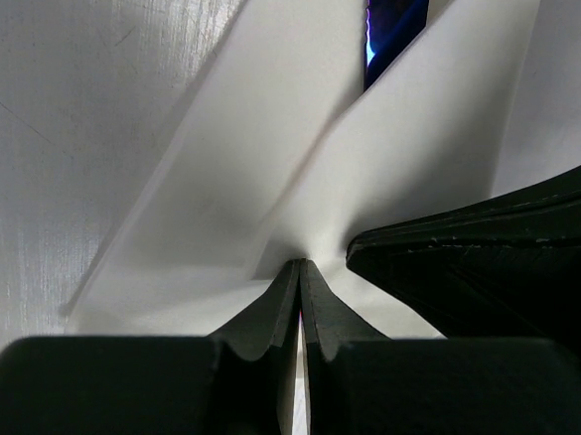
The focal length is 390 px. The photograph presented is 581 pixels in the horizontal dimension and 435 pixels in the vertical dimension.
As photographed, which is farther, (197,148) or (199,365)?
(197,148)

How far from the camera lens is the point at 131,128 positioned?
0.103 meters

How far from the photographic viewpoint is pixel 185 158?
4.41 inches

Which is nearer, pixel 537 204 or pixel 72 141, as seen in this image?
pixel 72 141

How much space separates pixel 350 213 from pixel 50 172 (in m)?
0.094

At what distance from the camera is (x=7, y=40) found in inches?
3.31

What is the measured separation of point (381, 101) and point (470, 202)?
71mm

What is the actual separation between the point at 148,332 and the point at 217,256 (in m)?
0.039

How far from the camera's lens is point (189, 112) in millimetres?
106

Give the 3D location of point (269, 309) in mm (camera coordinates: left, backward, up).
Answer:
(6, -93, -22)

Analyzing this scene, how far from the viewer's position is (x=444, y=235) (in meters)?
0.127

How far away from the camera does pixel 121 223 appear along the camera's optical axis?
11.6 centimetres

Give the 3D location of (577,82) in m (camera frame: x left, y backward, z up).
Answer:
(-0.113, -0.151, 0.053)

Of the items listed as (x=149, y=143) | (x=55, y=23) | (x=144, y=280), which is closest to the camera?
(x=55, y=23)

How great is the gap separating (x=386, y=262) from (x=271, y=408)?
0.305 feet

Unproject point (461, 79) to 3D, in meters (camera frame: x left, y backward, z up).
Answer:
(-0.057, -0.130, 0.046)

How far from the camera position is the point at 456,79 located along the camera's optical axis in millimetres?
130

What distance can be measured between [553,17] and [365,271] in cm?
10.9

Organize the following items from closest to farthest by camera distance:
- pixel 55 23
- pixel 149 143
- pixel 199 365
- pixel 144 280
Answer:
pixel 199 365 < pixel 55 23 < pixel 149 143 < pixel 144 280

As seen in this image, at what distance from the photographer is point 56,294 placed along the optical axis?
12.1cm

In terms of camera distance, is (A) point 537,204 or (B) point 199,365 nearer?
(B) point 199,365

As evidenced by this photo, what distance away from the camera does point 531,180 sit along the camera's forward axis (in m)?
0.174

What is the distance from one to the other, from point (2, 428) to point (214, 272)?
109 mm
